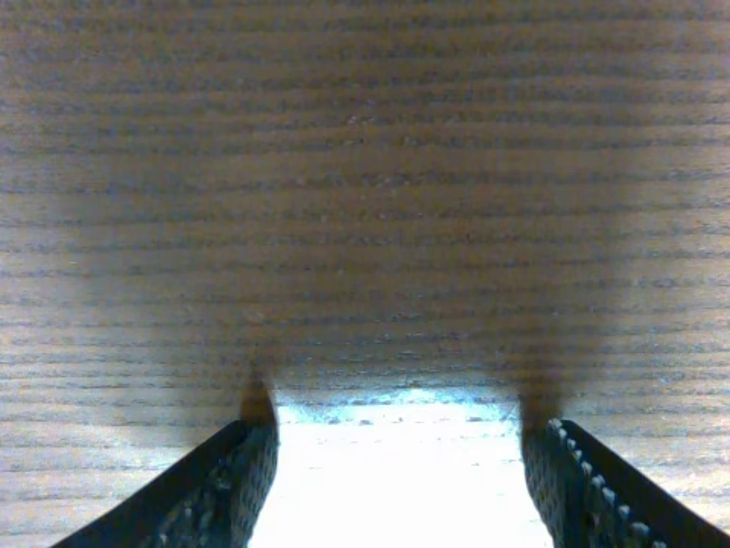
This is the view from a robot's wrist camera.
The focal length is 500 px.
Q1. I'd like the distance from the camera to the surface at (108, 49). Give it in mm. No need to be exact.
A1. 76 mm.

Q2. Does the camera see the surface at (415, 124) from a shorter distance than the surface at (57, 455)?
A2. Yes.

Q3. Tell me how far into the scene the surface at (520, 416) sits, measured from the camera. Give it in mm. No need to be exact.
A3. 95 mm.

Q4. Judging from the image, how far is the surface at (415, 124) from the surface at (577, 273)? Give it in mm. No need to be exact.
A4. 39 mm.

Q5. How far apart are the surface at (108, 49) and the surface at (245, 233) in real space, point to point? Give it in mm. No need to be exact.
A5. 33 mm.

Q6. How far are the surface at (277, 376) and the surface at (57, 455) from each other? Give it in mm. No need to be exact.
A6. 48 mm.

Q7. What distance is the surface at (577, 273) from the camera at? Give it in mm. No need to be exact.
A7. 85 mm.

